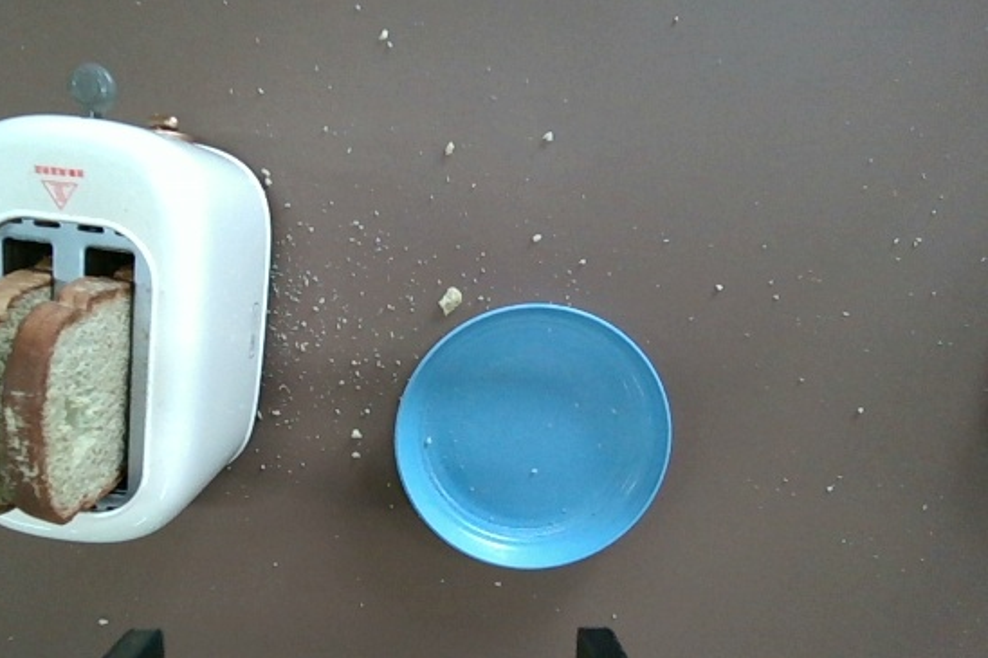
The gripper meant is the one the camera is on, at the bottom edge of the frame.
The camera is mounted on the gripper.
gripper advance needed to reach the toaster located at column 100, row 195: 18.2 cm
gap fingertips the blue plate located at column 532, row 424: 36.5 cm
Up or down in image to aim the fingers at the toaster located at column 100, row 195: Up
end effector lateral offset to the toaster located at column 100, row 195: Left: 14.2 cm
